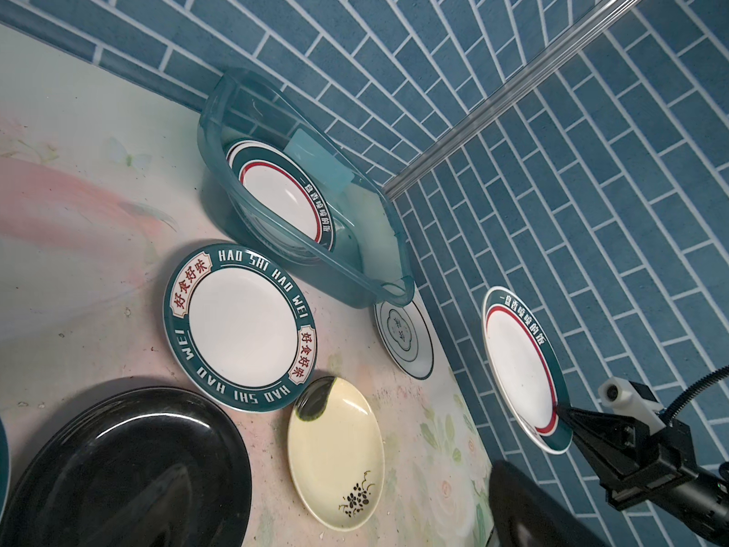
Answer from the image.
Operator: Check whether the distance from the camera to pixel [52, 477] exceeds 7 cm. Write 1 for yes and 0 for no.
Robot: 1
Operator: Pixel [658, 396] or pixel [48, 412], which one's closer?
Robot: pixel [48, 412]
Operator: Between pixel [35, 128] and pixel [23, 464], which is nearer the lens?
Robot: pixel [23, 464]
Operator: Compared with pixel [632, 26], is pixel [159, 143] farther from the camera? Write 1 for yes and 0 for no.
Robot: 0
